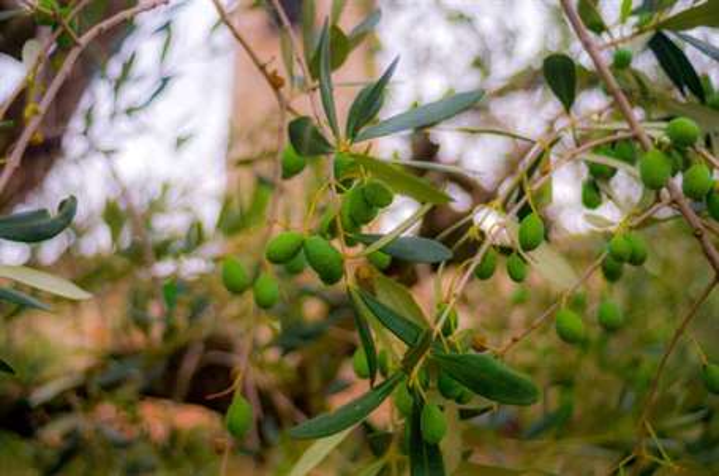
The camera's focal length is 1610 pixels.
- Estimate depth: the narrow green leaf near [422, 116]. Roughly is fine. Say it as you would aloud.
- sixty-one centimetres
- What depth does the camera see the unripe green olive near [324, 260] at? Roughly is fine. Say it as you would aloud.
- fifty-eight centimetres
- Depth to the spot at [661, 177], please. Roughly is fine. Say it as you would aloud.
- sixty-two centimetres
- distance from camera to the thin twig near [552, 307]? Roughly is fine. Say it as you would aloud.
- sixty-six centimetres
